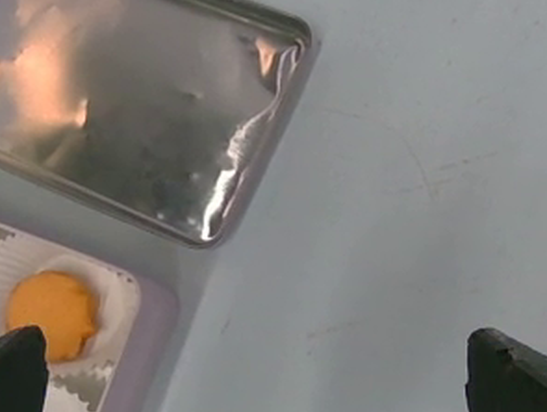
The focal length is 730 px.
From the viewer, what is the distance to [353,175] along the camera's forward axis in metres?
0.33

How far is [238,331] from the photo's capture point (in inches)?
12.72

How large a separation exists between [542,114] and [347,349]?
133 millimetres

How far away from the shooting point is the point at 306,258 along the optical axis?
12.82 inches

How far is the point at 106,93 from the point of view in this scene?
0.36m

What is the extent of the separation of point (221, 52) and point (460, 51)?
0.366 ft

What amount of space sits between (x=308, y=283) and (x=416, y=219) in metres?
0.06

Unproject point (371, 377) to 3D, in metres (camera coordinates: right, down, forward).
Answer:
(0.042, 0.074, 0.309)

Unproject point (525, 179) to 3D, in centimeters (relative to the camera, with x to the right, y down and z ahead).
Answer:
(10.9, -1.1, 31.7)

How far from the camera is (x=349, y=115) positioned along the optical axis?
0.34 meters

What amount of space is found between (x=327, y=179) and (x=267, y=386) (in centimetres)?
9.7

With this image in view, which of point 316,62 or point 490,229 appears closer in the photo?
point 490,229

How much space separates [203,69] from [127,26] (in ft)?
0.16

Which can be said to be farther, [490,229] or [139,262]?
[139,262]

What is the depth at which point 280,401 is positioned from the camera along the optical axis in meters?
0.31

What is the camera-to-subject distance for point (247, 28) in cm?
35.4

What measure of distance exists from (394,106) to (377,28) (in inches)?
1.54

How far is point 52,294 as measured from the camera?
32.1 centimetres

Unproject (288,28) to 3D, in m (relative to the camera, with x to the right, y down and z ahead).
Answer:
(0.007, -0.083, 0.348)

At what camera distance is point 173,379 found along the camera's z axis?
32.3 cm
